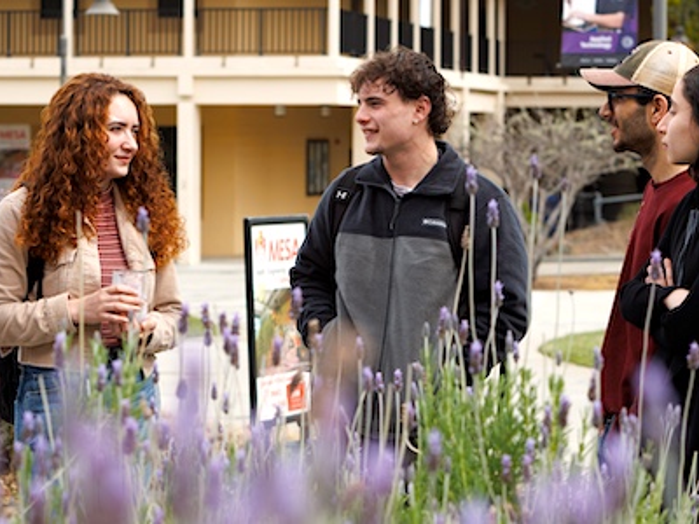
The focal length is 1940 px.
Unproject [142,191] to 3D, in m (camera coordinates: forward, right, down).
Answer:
(5.26, -0.56, -0.19)

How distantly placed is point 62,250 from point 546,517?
2.40m

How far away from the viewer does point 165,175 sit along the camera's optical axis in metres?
5.34

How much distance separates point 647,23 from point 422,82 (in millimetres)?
42763

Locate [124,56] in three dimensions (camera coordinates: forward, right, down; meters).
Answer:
(36.10, -4.19, -3.83)

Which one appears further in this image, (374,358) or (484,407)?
(374,358)

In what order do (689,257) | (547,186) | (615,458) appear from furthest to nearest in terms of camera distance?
(547,186) > (689,257) > (615,458)

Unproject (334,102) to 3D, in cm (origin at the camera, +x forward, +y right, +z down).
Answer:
(3454, -26, -285)

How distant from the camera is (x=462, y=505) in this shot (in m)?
3.15

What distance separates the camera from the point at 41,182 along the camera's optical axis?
5096 millimetres

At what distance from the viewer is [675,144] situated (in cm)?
450

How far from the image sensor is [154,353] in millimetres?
5130

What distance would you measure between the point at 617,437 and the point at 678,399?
32 cm

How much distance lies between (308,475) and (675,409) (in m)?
0.73

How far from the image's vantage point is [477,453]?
3.82 metres

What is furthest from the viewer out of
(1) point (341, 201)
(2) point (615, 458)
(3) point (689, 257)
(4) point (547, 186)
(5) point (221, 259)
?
(5) point (221, 259)

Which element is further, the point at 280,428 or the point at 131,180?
the point at 131,180

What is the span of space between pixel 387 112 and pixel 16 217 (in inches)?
40.4

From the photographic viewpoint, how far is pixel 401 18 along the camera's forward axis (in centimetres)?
4100

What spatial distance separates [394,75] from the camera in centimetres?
522

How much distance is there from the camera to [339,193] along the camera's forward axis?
5.38 meters

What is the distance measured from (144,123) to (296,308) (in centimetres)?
146

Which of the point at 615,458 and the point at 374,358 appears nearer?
the point at 615,458
